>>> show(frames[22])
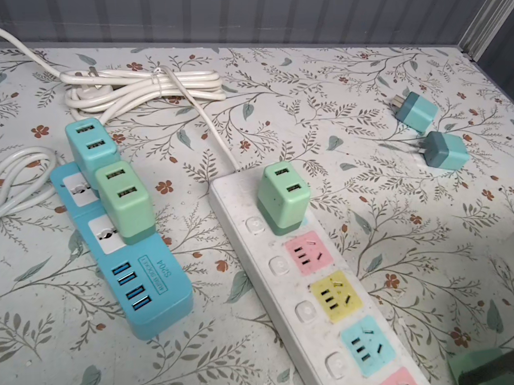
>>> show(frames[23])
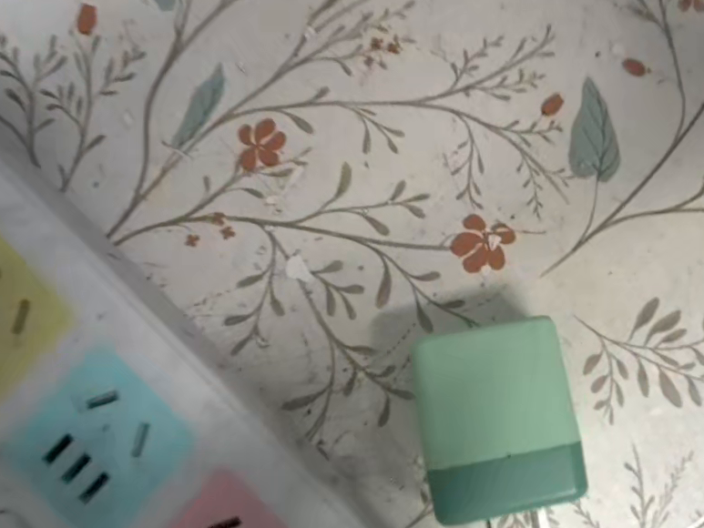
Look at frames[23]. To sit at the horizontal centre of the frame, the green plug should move left.
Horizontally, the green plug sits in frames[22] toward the left.
